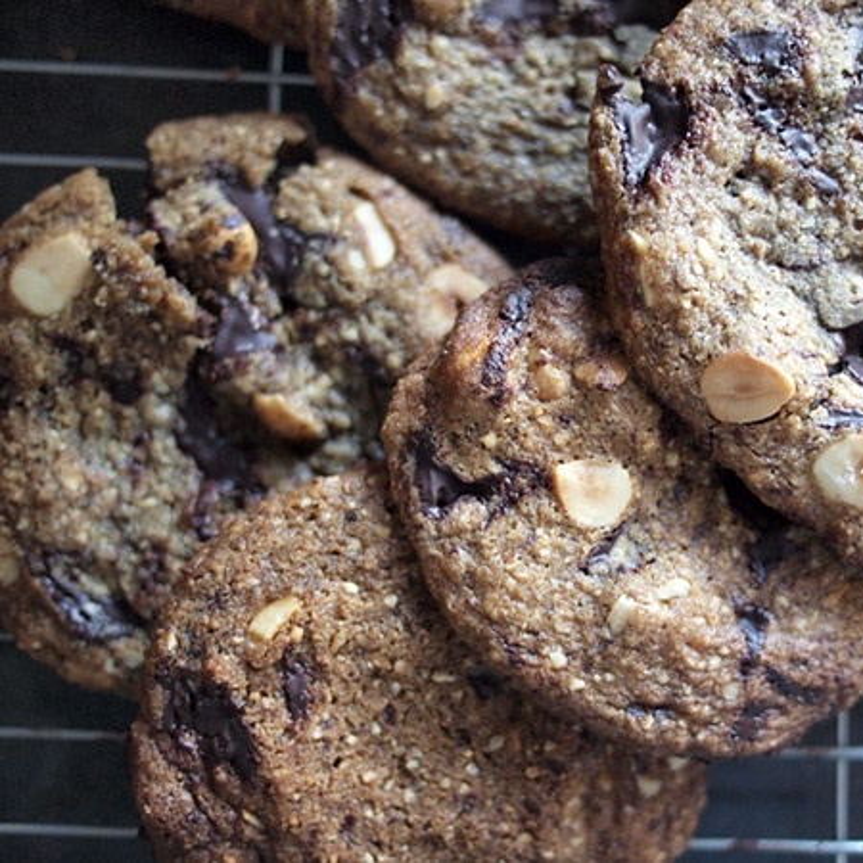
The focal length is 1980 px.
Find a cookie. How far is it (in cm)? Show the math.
Location: (626, 543)
Opposite edges: (407, 376), (844, 704)
Span in the image = sqrt((844 - 407)^2 + (704 - 376)^2) = 546 px
True span ≈ 7.6 cm
Depth = focal length * true span / span in the image = 1980 * 7.6 / 546 = 27.6 cm
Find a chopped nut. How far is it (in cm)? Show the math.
Location: (745, 388)
Opposite edges: (700, 386), (794, 390)
Span in the image = sqrt((794 - 700)^2 + (390 - 386)^2) = 94 px
True span ≈ 1.3 cm
Depth = focal length * true span / span in the image = 1980 * 1.3 / 94 = 27.4 cm
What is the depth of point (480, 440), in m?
0.273
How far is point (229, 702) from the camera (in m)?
0.281
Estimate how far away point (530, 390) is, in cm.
27.3
